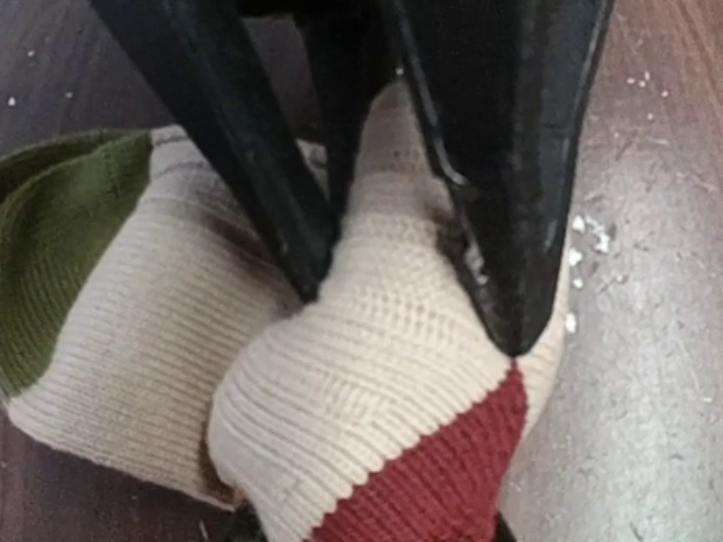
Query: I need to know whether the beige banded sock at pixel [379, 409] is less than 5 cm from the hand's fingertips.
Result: yes
